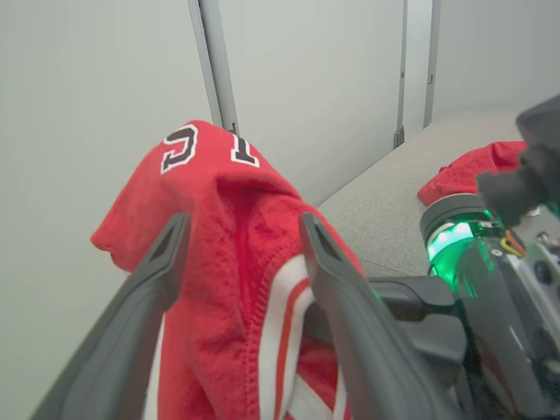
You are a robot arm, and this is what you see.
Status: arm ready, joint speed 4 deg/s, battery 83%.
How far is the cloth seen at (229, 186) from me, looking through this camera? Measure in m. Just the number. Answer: 0.117
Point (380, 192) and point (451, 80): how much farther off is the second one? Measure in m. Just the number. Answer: 0.742
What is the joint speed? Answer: 4 deg/s
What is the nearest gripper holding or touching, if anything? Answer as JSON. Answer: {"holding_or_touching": "red fabric garment with white stripes"}
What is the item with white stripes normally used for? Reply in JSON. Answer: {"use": "wearing as clothing"}
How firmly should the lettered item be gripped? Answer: Firmly enough that it doesn't slip
